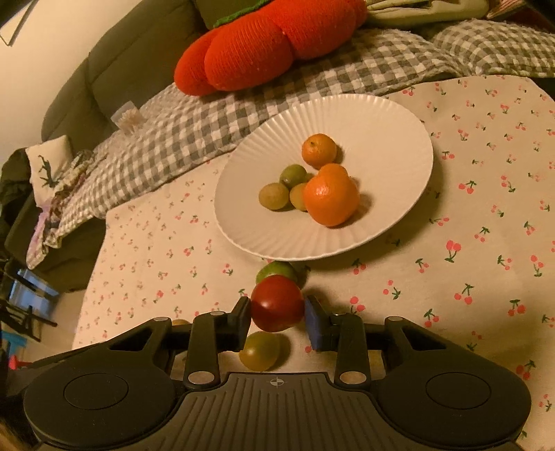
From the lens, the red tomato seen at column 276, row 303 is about 13.3 centimeters away.
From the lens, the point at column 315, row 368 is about 16.5 centimeters away.
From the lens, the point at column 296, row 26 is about 24.8 centimeters away.
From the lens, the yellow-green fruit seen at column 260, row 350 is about 16.9 centimeters away.
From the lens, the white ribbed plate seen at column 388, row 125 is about 21.7 centimeters away.
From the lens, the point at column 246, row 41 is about 26.2 centimeters away.
